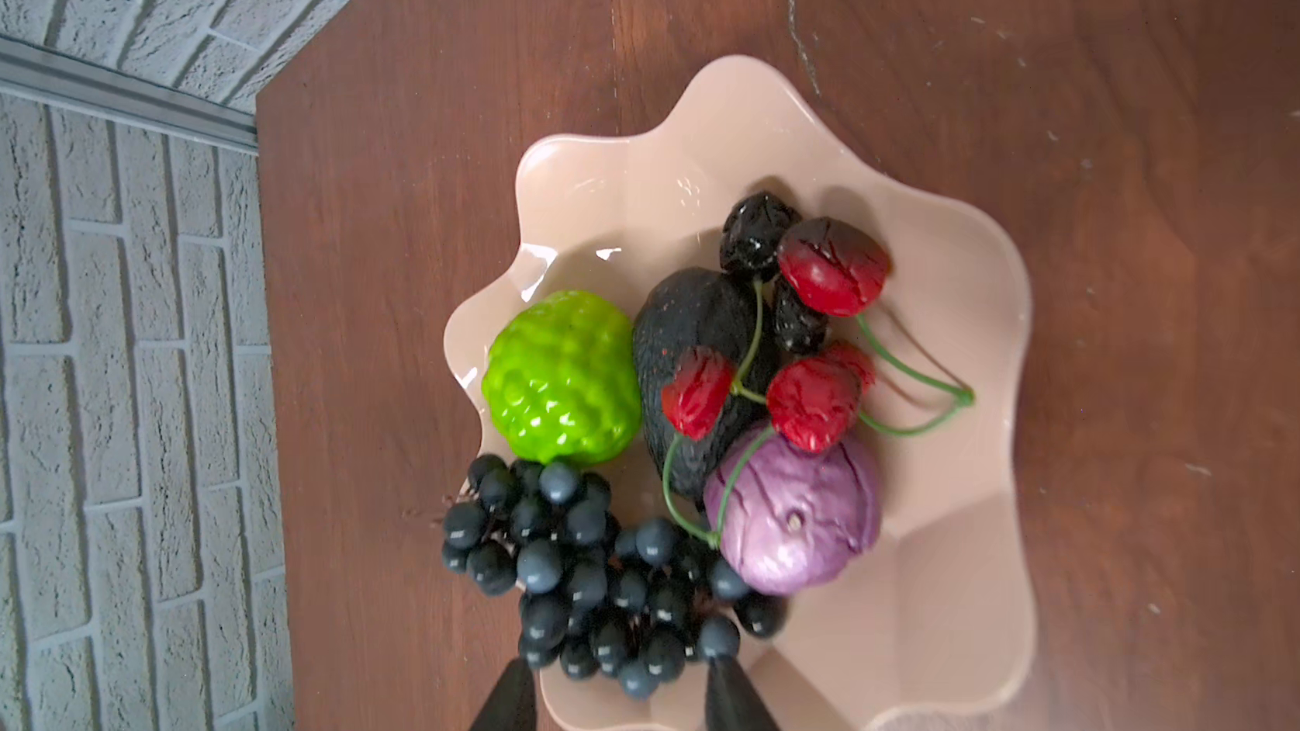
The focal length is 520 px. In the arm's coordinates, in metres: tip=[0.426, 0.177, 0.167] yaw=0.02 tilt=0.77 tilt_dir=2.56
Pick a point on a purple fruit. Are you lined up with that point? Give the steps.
Purple fruit: at (801, 515)
Going straight down, the gripper lands at: (797, 541)
Error right in the picture ≈ 0.000 m
Error up in the picture ≈ 0.007 m
Picture right, in the arm's axes = (cos(yaw), sin(yaw)) = (cos(0.02), sin(0.02)) = (1.000, 0.020)
Picture up, in the arm's axes = (-sin(yaw), cos(yaw)) = (-0.020, 1.000)
Move = error right × picture right + error up × picture up = 0.000 × (1.000, 0.020) + 0.007 × (-0.020, 1.000) = (0.000, 0.007) m
Target = tip + move = (0.426, 0.177) + (0.000, 0.007) = (0.426, 0.184) m
Length of the move = √(0.000² + 0.007²) = 0.007 m
Lined up (within 0.02 m)? 0.007 < 0.02, so yes
